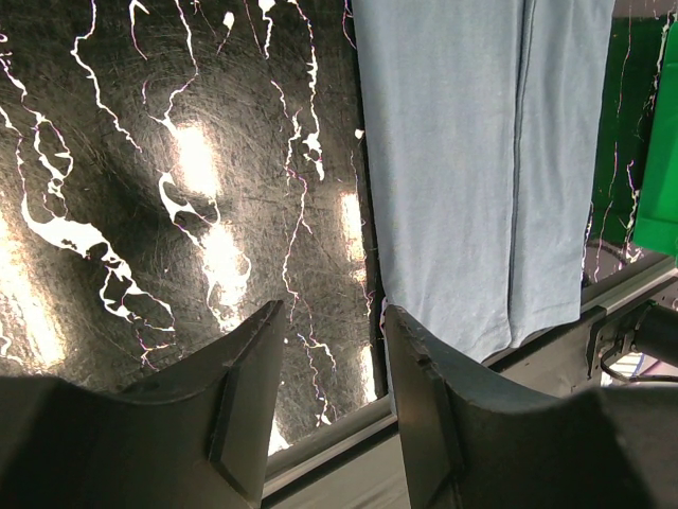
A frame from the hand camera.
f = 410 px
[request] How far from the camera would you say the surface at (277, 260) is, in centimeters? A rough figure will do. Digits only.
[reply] 24
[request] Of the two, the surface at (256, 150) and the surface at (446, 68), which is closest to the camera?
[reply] surface at (256, 150)
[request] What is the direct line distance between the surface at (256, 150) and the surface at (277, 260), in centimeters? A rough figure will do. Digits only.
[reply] 6
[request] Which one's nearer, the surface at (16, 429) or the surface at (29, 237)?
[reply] surface at (16, 429)
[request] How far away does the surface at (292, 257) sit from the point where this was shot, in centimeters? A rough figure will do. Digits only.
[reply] 24
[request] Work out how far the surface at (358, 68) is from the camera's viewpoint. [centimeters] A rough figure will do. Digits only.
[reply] 23
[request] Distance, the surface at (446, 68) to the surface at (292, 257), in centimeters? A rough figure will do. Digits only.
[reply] 15
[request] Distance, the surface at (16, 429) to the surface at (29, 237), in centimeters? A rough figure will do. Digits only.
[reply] 18
